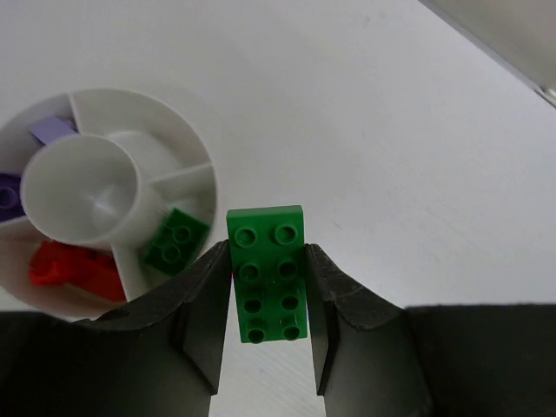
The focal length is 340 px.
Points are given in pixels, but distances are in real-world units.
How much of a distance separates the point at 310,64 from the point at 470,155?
19.5 centimetres

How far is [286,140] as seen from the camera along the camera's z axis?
13.07 inches

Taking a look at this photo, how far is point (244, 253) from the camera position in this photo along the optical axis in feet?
0.462

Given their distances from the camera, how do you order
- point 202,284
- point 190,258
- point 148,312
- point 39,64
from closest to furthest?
1. point 148,312
2. point 202,284
3. point 190,258
4. point 39,64

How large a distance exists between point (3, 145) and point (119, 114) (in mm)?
72

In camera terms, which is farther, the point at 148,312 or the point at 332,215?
the point at 332,215

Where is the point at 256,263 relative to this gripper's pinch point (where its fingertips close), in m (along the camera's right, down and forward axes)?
(-0.004, 0.005, -0.008)

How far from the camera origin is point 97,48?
32.1 centimetres

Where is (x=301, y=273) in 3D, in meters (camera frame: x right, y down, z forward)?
(0.009, 0.026, 0.145)

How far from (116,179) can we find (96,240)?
0.092 metres

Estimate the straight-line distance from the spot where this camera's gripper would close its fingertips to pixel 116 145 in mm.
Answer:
113

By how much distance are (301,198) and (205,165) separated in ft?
0.417

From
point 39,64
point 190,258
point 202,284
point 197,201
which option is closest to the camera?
point 202,284

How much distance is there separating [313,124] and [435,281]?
0.640 feet

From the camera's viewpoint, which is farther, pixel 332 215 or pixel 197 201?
pixel 332 215

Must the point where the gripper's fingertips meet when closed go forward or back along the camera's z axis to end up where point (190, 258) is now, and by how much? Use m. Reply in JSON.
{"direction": "forward", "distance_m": 0.103}

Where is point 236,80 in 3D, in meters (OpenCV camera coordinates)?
(-0.043, -0.132, 0.335)

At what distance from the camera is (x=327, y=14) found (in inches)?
14.37

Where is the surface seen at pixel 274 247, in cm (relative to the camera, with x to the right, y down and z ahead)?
(-0.2, 1.4, 14.1)

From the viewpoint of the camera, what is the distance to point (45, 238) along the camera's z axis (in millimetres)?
228

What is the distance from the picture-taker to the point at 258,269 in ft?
0.461

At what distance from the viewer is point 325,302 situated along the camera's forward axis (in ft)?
0.268

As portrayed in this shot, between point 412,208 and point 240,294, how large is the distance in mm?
247

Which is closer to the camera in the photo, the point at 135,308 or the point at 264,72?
the point at 135,308

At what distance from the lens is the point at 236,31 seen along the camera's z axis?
34.5cm

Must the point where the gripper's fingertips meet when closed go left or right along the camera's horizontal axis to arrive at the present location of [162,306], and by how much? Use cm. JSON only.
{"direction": "left", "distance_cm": 2.2}

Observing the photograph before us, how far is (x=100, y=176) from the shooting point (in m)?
0.243
